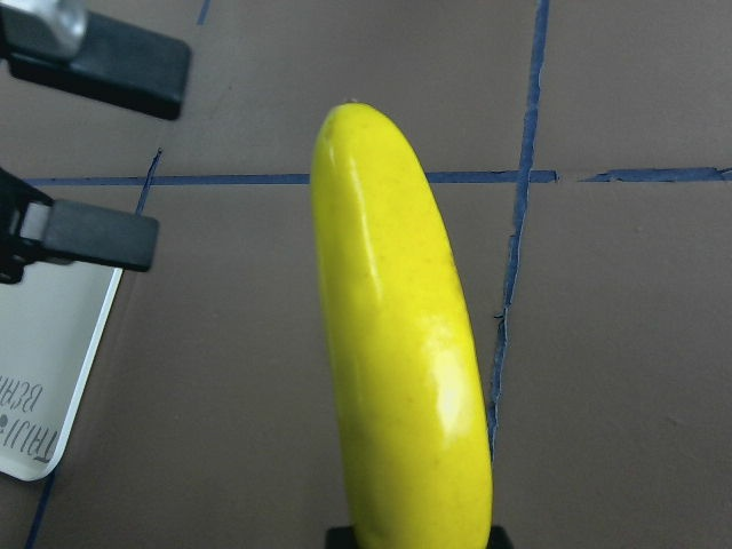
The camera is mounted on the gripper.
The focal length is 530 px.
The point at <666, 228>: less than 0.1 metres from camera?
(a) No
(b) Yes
a
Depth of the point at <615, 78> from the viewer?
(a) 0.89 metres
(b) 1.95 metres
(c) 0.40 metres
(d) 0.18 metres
c
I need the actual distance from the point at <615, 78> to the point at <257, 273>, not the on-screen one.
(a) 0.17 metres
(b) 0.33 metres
b
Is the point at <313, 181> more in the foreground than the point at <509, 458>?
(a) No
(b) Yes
b
